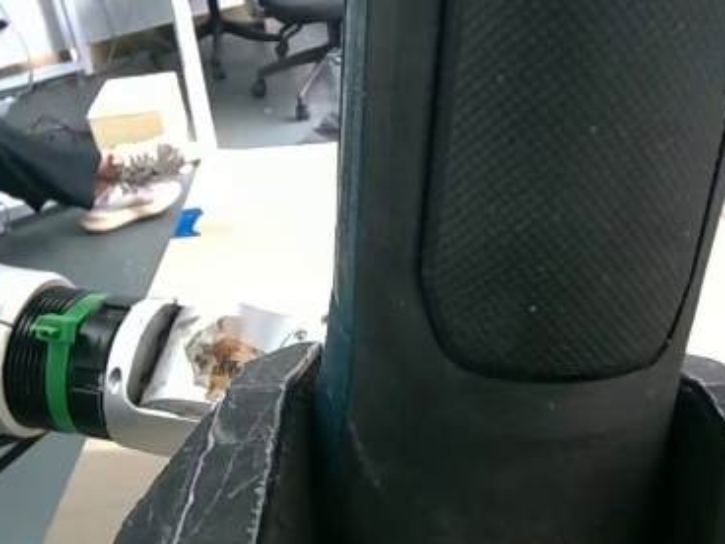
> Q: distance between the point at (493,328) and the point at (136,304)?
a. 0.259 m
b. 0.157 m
a
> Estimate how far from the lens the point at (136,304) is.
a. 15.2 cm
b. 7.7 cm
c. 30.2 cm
c
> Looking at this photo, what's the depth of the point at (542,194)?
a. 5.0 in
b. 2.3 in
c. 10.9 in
b
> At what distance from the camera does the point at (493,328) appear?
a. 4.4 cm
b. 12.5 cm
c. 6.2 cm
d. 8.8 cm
c
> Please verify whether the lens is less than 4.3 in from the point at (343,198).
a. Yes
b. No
a
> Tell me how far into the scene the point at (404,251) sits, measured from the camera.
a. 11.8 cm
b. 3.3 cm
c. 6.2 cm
c
